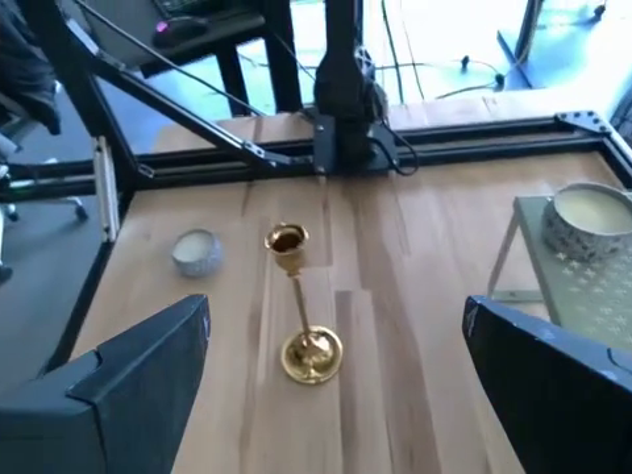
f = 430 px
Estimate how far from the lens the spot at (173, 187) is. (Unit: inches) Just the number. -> 27.3
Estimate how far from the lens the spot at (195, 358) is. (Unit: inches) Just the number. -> 3.7
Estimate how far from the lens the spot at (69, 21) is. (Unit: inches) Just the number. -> 19.6
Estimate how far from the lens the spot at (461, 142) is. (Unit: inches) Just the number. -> 26.8
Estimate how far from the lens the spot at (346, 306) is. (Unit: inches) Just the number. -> 20.1
